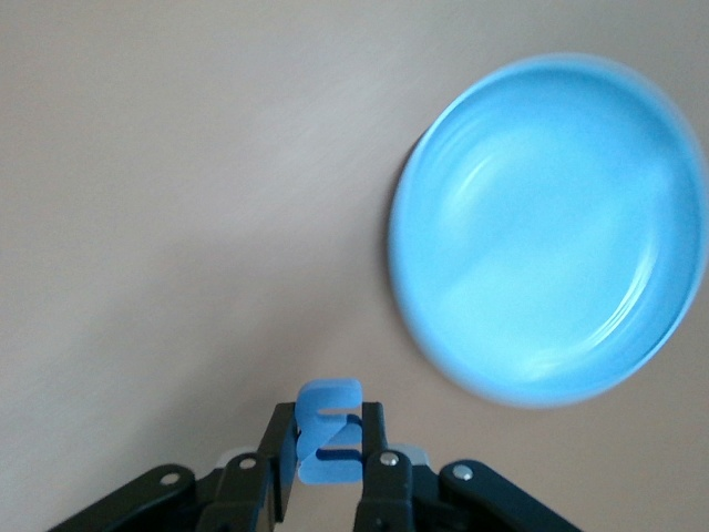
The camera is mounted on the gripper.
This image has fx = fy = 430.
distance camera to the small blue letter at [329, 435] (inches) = 5.4
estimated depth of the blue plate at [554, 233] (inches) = 10.5
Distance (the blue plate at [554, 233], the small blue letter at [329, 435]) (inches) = 7.9
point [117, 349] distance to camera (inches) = 9.4
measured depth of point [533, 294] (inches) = 10.5
